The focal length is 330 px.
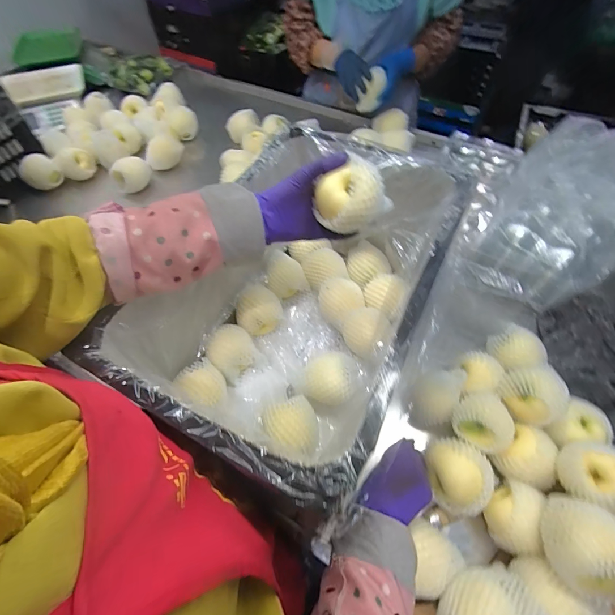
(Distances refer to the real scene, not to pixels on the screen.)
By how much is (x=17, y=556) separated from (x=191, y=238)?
29.8 centimetres

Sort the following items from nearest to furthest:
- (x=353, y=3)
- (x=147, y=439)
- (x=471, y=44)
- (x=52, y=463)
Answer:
(x=52, y=463), (x=147, y=439), (x=353, y=3), (x=471, y=44)

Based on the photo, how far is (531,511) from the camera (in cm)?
43.0

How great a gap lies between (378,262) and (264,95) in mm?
885

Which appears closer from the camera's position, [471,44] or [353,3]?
[353,3]

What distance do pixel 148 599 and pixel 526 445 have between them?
1.621ft

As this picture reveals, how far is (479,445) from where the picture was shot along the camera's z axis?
1.563ft

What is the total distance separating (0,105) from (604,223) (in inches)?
52.88

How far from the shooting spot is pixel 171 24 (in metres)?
1.446

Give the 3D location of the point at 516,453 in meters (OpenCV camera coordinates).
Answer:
(0.295, 0.207, 0.468)

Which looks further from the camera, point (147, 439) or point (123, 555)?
point (147, 439)

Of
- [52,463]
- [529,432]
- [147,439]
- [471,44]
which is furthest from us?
[471,44]

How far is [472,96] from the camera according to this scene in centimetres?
174.9

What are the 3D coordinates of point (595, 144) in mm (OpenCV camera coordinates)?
(611, -347, 702)

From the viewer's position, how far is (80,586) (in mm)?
157

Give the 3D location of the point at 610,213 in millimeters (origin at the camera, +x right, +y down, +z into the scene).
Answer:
(591, -183, 645)

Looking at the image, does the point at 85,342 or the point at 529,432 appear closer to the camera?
the point at 85,342

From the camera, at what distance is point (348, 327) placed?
59.5cm

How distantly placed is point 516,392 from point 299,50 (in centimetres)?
107.0

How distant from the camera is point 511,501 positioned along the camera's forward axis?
0.446m

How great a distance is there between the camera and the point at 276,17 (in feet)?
4.860

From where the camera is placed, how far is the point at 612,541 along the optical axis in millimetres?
342

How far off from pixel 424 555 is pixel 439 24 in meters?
1.259
